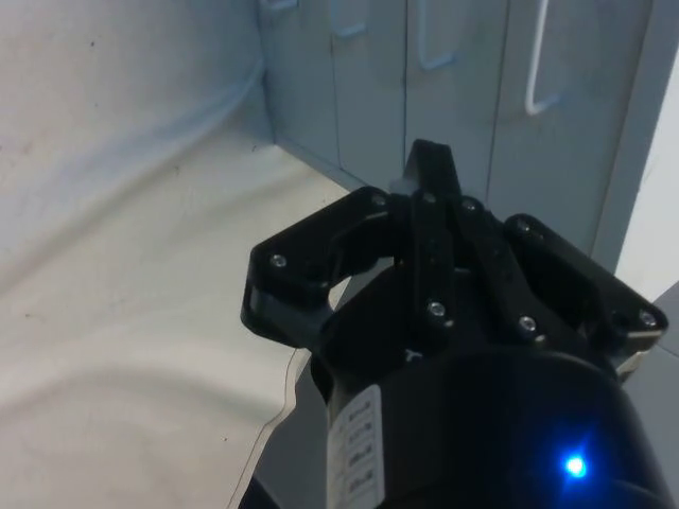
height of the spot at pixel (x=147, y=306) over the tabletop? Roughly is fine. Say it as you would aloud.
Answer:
zero millimetres
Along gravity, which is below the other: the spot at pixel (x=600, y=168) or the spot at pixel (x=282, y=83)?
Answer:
the spot at pixel (x=282, y=83)
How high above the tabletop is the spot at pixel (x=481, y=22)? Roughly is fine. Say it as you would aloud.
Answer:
two hundred thirty-six millimetres
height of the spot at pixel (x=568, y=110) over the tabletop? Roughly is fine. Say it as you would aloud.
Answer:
two hundred ninety-six millimetres
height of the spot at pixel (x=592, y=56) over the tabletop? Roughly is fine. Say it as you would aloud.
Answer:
three hundred three millimetres
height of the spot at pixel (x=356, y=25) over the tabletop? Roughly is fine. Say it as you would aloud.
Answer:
one hundred thirty-two millimetres
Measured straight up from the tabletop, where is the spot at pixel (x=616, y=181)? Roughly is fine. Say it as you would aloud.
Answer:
three hundred thirty millimetres
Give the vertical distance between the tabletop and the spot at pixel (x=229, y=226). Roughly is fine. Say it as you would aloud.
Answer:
zero millimetres
